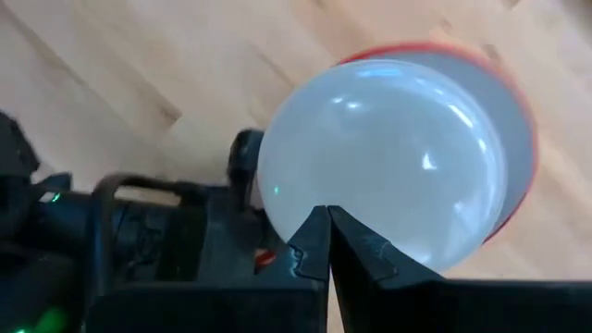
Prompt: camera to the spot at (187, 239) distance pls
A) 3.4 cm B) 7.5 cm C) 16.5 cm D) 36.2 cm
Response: C)

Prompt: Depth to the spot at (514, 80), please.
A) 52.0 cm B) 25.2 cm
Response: B)

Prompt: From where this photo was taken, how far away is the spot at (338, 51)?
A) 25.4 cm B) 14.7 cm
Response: A)

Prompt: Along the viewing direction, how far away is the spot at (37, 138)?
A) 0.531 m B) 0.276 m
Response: B)

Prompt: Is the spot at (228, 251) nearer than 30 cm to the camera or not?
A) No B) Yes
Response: B)

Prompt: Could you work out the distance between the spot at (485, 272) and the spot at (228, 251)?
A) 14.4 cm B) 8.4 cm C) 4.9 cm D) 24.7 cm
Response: D)

